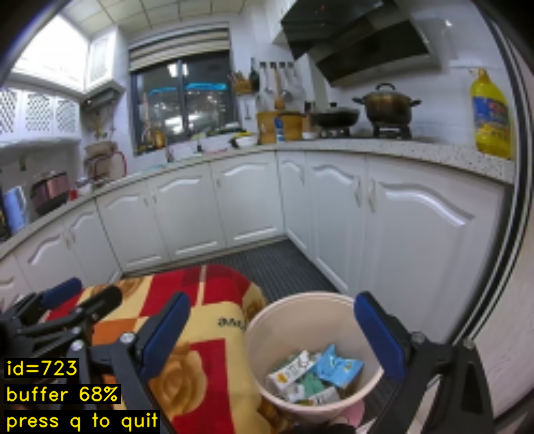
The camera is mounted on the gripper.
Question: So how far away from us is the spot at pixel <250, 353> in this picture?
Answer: 35.1 centimeters

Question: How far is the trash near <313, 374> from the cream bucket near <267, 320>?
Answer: 18.7 centimeters

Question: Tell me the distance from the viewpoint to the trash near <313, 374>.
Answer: 40.4 centimeters

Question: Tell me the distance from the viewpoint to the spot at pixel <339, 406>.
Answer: 20.1 centimeters

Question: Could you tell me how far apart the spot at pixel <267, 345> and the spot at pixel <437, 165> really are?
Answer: 56.3 centimeters

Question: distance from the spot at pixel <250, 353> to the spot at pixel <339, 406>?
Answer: 20.1 centimeters

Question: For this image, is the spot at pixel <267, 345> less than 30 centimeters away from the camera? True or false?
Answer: False

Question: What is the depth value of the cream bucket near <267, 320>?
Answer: 40.6 centimeters

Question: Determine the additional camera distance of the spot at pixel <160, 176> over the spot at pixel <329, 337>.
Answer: 75.1 centimeters

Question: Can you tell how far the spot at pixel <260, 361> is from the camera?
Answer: 39.0 centimeters

